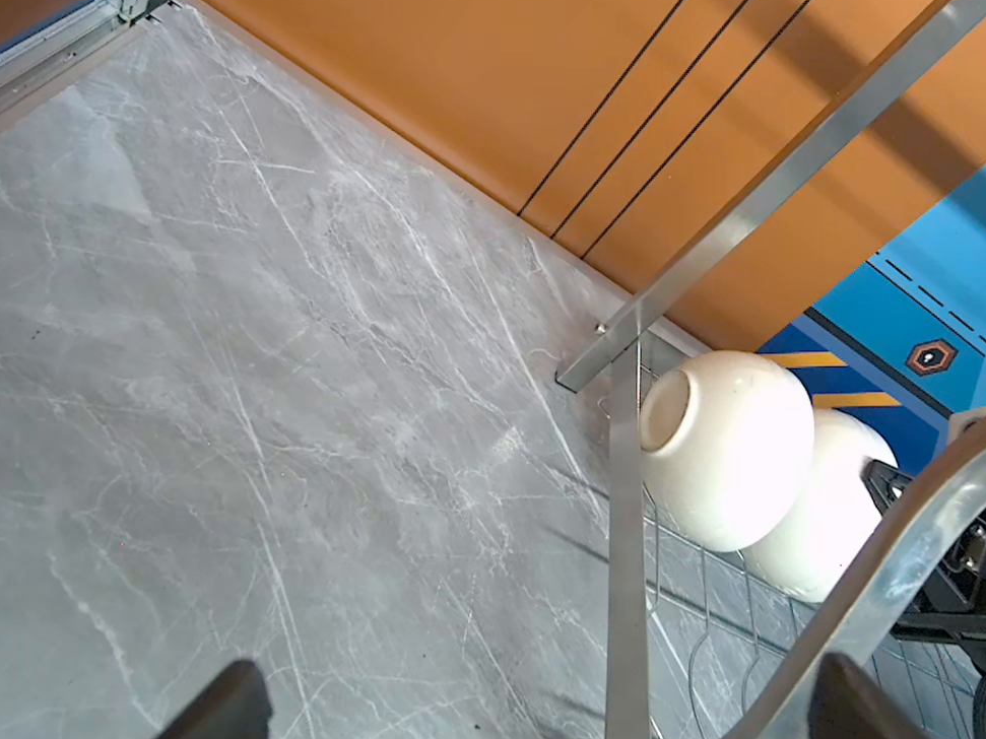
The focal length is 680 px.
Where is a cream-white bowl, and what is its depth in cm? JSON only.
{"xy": [724, 416], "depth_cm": 37.7}
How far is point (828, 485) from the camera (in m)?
0.389
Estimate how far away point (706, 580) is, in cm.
46.2
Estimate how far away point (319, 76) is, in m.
0.567
